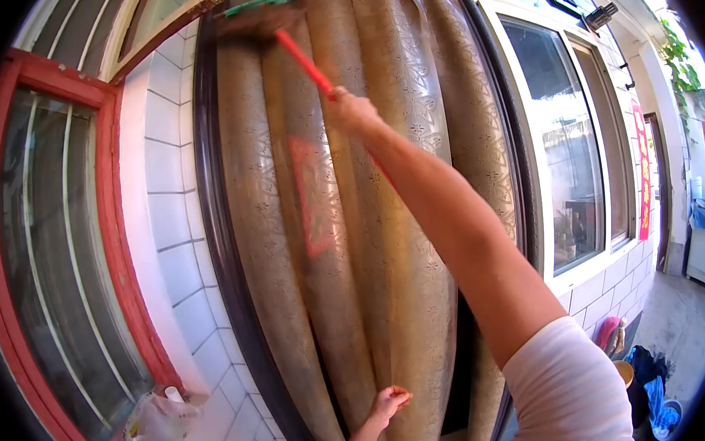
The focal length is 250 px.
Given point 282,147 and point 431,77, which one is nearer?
point 431,77

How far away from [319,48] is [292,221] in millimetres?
468

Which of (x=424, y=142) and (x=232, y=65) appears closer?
(x=424, y=142)

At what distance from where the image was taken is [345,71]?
21.46 inches

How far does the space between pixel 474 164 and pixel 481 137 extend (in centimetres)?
7.4

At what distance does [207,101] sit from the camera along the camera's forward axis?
57.0 cm

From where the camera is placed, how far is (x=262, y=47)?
1.767 ft

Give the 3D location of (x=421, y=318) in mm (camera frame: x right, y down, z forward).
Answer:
(142, 202, 479)

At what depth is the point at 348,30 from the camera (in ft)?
1.773

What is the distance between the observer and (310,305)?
0.617 metres

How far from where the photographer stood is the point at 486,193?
570mm

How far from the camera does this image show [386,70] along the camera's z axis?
1.676ft

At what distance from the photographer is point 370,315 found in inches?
23.87

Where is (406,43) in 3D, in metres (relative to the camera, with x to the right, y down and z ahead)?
(0.139, -0.451, 0.512)

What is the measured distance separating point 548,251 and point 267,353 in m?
0.892

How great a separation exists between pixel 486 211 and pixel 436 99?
1.363 ft

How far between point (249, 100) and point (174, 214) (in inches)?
14.51

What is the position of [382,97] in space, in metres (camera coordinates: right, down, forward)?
(0.068, -0.276, 0.515)

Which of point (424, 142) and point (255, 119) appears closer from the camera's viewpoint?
point (424, 142)

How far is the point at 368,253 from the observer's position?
590 millimetres

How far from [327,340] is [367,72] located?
0.697 meters
